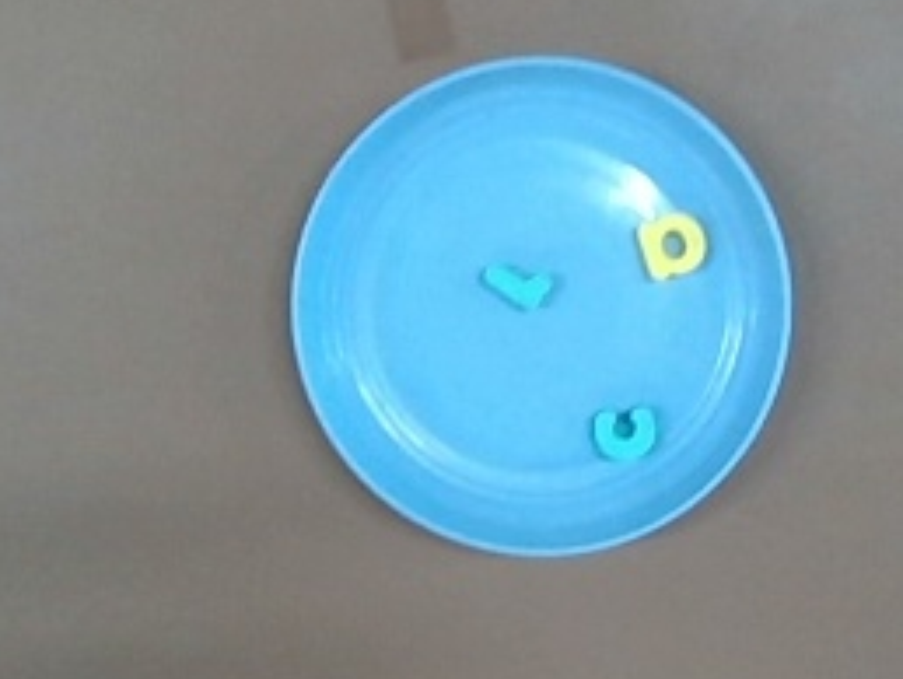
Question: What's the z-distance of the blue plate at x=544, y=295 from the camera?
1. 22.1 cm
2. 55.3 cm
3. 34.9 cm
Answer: 2.

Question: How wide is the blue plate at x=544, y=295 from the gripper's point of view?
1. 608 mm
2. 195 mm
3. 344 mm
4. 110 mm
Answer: 2.

